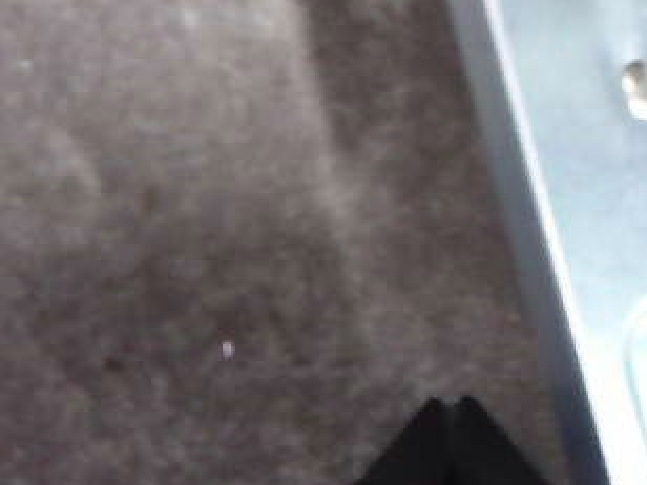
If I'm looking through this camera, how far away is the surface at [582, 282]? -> Roughly 8.9 centimetres from the viewpoint.
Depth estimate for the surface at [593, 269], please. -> 9.0 centimetres or so.
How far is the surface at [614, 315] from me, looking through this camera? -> The depth is 9.1 centimetres.
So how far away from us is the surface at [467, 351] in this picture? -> That's 13.1 centimetres.
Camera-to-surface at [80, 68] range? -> Depth: 11.1 centimetres.
